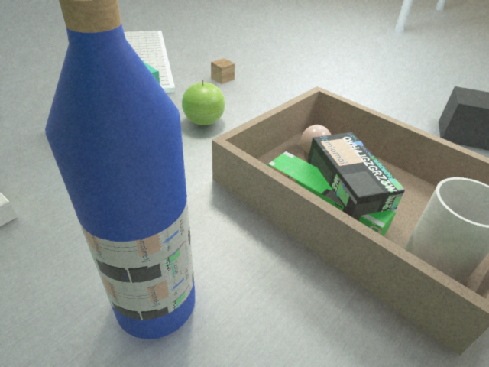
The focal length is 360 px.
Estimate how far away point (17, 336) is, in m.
0.360
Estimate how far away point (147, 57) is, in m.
0.868
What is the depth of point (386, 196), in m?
0.437
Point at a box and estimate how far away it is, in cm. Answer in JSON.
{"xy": [354, 174], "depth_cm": 45.6}
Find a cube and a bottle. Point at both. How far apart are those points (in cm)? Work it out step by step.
Cube: at (222, 70), depth ≈ 79.0 cm
Bottle: at (124, 171), depth ≈ 22.1 cm
Gap in the image plane ≈ 24.5 cm
Depth gap = 79.0 − 22.1 = 56.9 cm
Total distance = √(gap in the image plane² + depth gap²) = √(24.5² + 56.9²) = 62.0 cm
